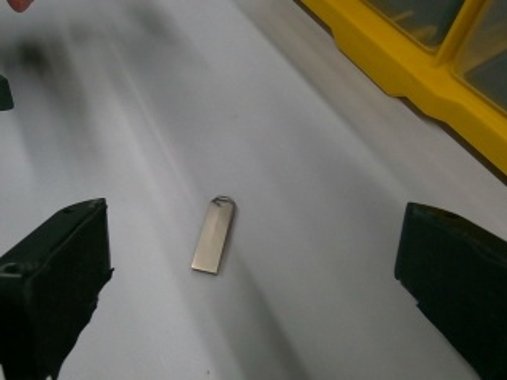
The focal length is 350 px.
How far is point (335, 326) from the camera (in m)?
0.14
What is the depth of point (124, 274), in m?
0.17
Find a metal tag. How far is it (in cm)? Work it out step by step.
Location: (214, 236)
Endpoints: (203, 271), (225, 196)
Size in the image = √((225 - 203)² + (271 - 196)²) = 78 px
Actual size ≈ 3.9 cm
Distance = focal length · actual size / size in the image = 350 · 3.9 / 78 = 17.5 cm
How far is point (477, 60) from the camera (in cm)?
14.6
